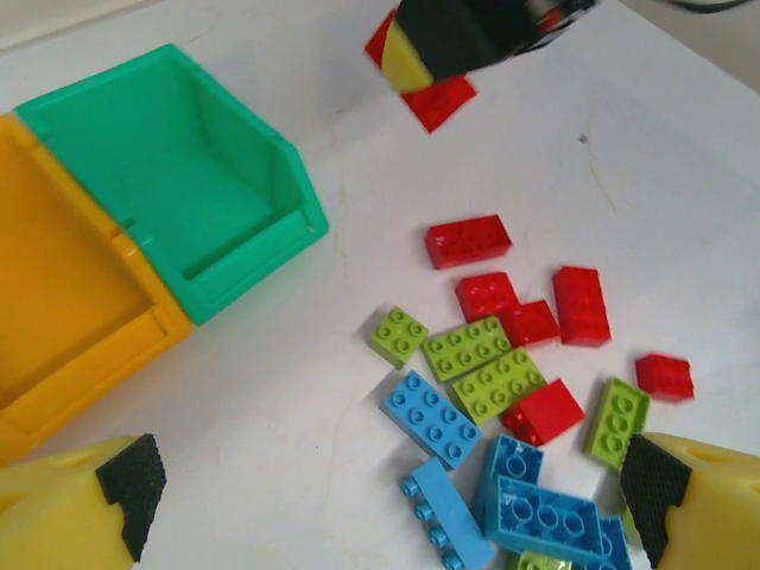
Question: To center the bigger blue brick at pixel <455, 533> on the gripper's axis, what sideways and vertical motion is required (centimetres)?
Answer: 4.1 centimetres right and 17.4 centimetres down should do it.

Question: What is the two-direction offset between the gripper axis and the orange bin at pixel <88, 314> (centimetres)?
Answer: In the end effector's frame, pointing the fingers straight at the orange bin at pixel <88, 314> calls for a shift of 20.7 centimetres left and 8.7 centimetres down.

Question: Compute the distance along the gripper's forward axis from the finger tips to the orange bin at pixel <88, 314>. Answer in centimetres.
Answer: Roughly 21.2 centimetres ahead of the tips.

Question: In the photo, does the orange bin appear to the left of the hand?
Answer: Yes.

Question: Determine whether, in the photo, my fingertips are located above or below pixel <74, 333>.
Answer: In the photo, the fingertips are below pixel <74, 333>.

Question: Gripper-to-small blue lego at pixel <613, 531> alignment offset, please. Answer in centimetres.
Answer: Roughly 14.2 centimetres right and 19.0 centimetres down.

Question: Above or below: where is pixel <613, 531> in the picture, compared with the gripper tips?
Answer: In the picture, pixel <613, 531> is below the gripper tips.

